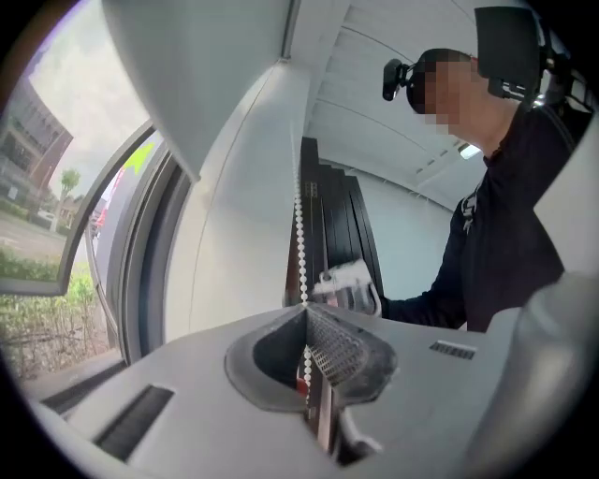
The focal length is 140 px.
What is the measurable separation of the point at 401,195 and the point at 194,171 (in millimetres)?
2507

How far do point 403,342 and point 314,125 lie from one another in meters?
1.812

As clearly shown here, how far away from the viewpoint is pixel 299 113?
0.395m

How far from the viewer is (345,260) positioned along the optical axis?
1.602ft

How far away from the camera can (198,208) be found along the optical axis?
26.2 cm

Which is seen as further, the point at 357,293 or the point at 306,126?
the point at 306,126

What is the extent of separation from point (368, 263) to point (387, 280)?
1.356 metres

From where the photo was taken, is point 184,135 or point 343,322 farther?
point 184,135

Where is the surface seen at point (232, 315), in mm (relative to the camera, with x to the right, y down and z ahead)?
(-128, 145, 231)

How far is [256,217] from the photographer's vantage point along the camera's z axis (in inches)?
11.18

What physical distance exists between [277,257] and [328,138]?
173.0 cm

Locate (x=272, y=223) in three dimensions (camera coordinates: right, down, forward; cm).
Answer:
(-5.8, -3.2, 28.8)

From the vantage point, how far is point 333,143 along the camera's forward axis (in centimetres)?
150.1

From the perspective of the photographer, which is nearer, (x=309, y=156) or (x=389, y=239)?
(x=309, y=156)

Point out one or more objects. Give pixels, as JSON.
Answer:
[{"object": "bead chain", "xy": [300, 224]}]

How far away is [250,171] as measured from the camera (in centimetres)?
30.6

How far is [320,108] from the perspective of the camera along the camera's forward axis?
3.674 feet

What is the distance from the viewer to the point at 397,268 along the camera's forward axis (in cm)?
158.7
